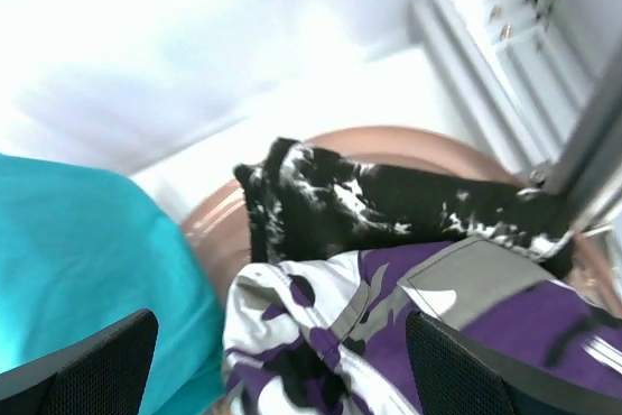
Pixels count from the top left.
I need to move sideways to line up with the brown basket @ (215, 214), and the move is 8.0cm left.
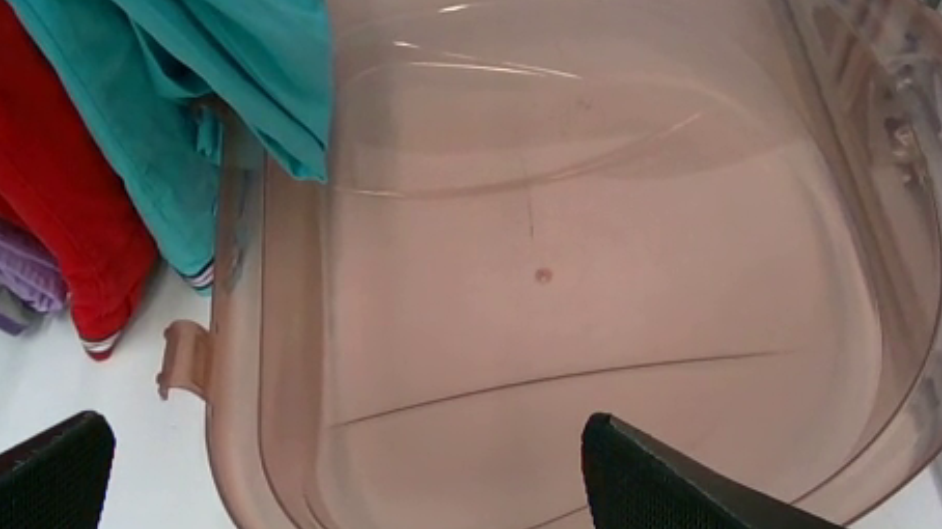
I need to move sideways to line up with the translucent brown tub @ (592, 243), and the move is 14.2cm right.
